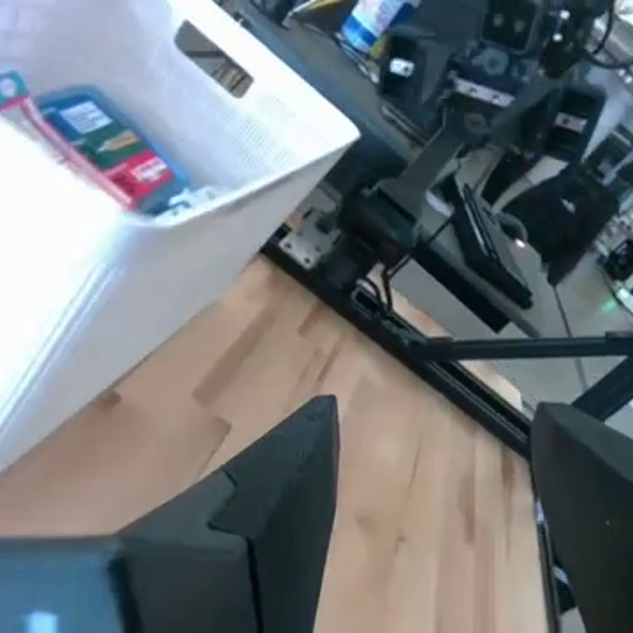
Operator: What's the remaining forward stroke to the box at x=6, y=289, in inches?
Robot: Looks like 4.7 inches.
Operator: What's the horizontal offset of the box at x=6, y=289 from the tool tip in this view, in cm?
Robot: 16.1 centimetres to the left, roughly.
